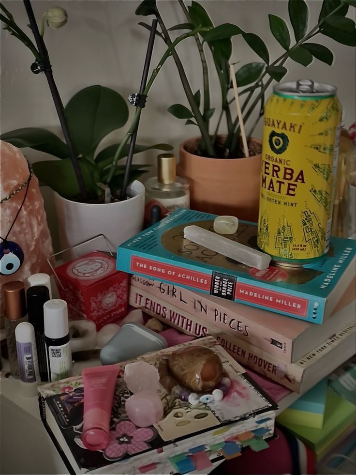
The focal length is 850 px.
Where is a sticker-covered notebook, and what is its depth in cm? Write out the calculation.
Location: (170, 431)
Edges: (50, 433), (273, 414)
Span in pixels = sqrt((273 - 50)^2 + (433 - 414)^2) = 224 px
Real span ≈ 18.6 cm
Distance = focal length * real span / span in pixels = 850 * 18.6 / 224 = 70.6 cm
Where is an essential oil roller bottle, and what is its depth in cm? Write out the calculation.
Location: (14, 319)
Edges: (13, 376), (15, 280)
Span in pixels = sqrt((15 - 13)^2 + (376 - 280)^2) = 96 px
Real span ≈ 8.8 cm
Distance = focal length * real span / span in pixels = 850 * 8.8 / 96 = 77.9 cm
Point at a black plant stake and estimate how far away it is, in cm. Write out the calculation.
Location: (138, 103)
Edges: (122, 198), (154, 19)
Span in pixels = sqrt((154 - 122)^2 + (198 - 19)^2) = 182 px
Real span ≈ 18.5 cm
Distance = focal length * real span / span in pixels = 850 * 18.5 / 182 = 86.4 cm
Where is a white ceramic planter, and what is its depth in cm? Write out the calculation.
Location: (99, 221)
Edges: (59, 231), (143, 210)
Span in pixels = sqrt((143 - 59)^2 + (231 - 210)^2) = 87 px
Real span ≈ 9.1 cm
Distance = focal length * real span / span in pixels = 850 * 9.1 / 87 = 88.9 cm
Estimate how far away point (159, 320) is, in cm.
87.1
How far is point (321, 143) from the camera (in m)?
0.76
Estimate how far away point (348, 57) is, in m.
1.15
